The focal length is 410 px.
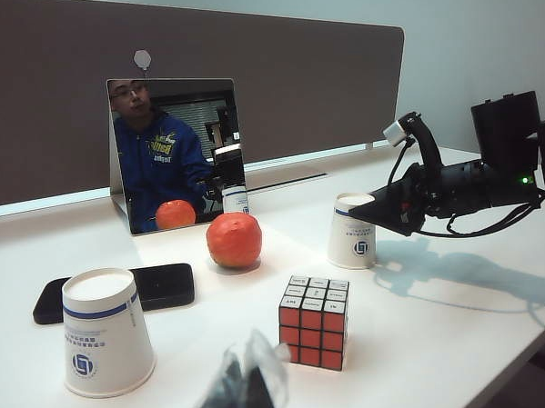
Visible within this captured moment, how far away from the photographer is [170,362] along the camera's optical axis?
37.2cm

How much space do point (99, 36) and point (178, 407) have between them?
624 millimetres

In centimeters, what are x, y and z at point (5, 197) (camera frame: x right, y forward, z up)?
(-43.6, 69.0, 1.0)

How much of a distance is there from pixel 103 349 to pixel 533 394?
1095 mm

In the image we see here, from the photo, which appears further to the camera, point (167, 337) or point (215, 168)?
point (215, 168)

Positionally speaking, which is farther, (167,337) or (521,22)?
(521,22)

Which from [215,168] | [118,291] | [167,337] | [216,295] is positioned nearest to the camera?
[118,291]

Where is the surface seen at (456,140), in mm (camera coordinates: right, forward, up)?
(555, 1241, 192)

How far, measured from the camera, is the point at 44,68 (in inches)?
26.47

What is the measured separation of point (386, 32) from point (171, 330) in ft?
3.355

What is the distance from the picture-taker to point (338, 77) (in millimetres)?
1074

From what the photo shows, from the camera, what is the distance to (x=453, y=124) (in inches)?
48.62

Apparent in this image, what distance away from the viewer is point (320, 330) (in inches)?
13.91

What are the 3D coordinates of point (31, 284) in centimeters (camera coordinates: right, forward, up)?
(-28.5, 49.7, -9.6)

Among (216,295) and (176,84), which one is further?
(176,84)

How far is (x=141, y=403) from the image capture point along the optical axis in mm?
329

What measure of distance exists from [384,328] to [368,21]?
1.219 metres

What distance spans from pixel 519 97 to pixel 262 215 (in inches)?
16.76

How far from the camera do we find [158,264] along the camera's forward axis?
54.4 cm

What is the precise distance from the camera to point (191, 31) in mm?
804

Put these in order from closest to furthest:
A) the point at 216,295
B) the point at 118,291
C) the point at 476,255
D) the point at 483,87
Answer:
the point at 118,291, the point at 216,295, the point at 476,255, the point at 483,87

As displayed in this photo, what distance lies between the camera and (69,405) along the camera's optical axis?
326 millimetres

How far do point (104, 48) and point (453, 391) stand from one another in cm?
71.6
